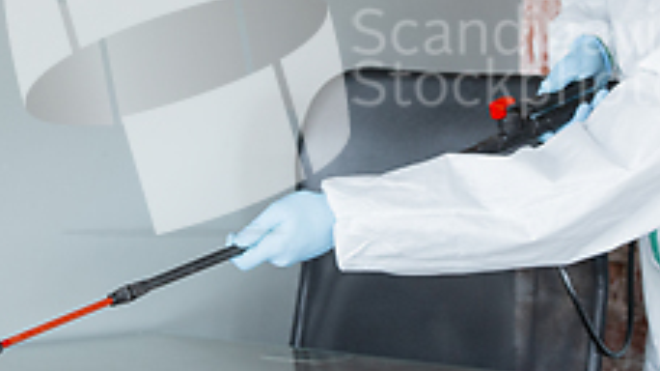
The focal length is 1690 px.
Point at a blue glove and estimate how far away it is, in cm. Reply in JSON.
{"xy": [288, 233], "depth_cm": 198.6}
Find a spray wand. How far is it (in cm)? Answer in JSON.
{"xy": [508, 140], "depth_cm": 209.2}
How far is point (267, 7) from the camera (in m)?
2.44
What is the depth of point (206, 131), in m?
2.33
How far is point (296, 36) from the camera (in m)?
2.49
